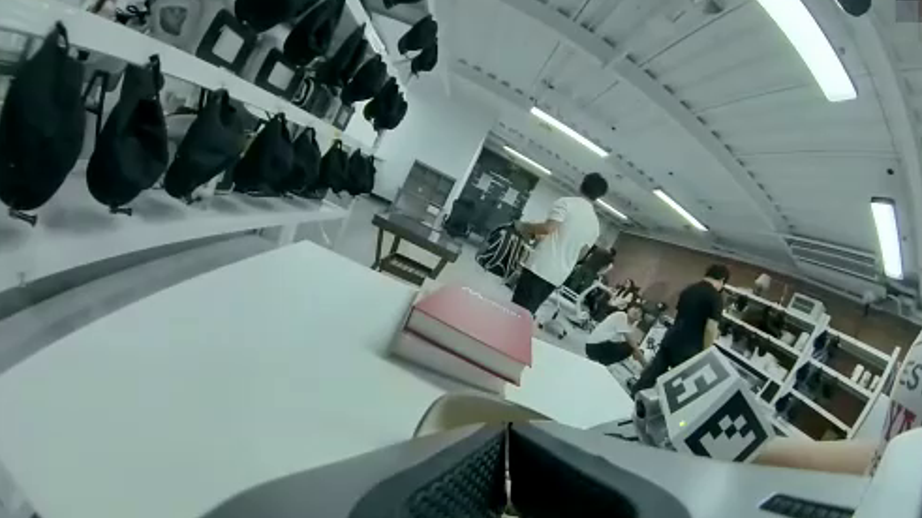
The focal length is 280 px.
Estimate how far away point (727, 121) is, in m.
2.054
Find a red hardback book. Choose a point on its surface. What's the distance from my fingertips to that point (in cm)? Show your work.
Where the fingertips would meet: pixel (520, 413), depth ~ 11.0 cm
Red hardback book: pixel (489, 333), depth ~ 38.7 cm
Ahead = object depth - fingertip depth = 38.7 - 11.0 = 27.7 cm
Right of the fingertips ~ -2.5 cm
Down from the fingertips ~ 1.5 cm
Distance = sqrt(ahead**2 + right**2 + down**2) = sqrt(27.7**2 + (-2.5)**2 + 1.5**2) = 27.9 cm
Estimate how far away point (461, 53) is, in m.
3.369
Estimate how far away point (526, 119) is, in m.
4.124
